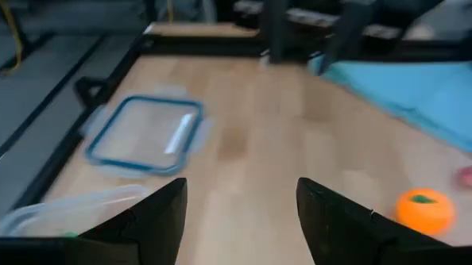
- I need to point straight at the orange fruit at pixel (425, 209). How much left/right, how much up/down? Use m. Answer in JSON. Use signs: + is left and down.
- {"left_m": -0.220, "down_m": 0.110}
